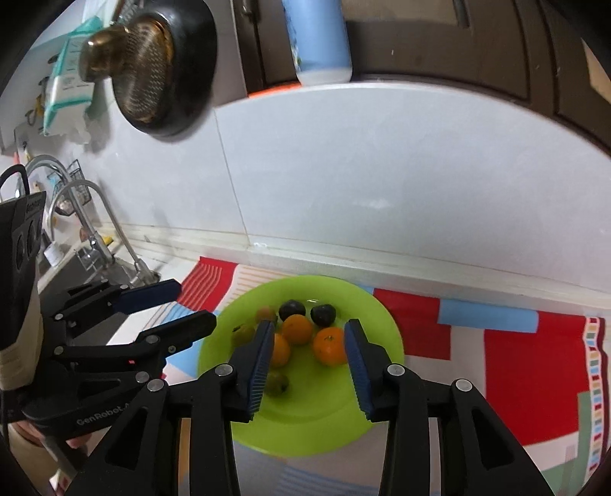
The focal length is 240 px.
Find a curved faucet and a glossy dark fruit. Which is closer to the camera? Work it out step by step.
Curved faucet: pixel (143, 271), depth ≈ 37.2 cm
Glossy dark fruit: pixel (291, 307), depth ≈ 26.3 cm
Depths: 26.3 < 37.2
Closer: glossy dark fruit
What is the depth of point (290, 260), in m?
0.318
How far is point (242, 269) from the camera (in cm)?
34.7
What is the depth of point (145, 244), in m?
0.468
